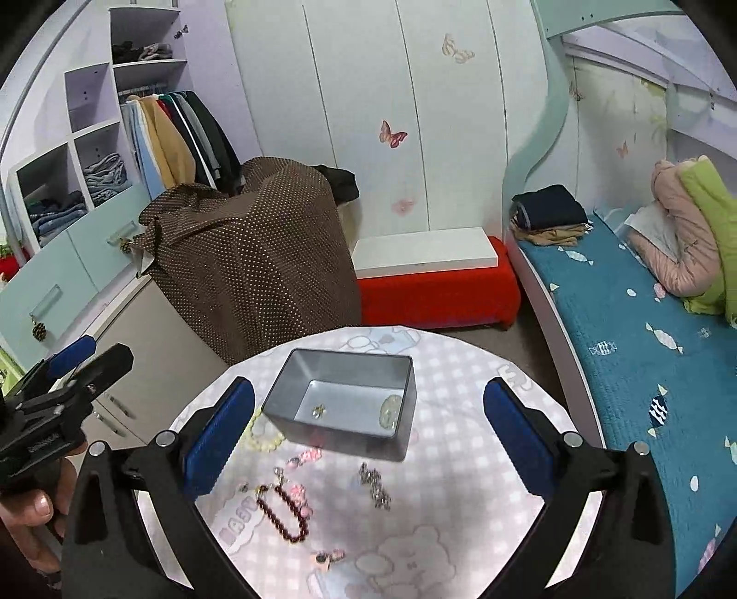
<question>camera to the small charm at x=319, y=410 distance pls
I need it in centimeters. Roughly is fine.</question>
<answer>It's 32 cm away.</answer>
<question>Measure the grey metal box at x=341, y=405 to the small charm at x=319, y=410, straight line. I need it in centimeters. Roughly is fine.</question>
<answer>Estimated: 3 cm.</answer>
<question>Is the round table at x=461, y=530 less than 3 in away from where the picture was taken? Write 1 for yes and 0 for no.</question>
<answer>0</answer>
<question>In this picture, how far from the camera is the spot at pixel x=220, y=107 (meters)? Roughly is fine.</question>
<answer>Somewhere near 0.97 m.</answer>
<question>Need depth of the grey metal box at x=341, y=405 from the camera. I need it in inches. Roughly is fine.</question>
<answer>About 13 in.</answer>
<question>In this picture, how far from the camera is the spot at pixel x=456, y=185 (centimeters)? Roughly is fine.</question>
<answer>Roughly 119 cm from the viewpoint.</answer>
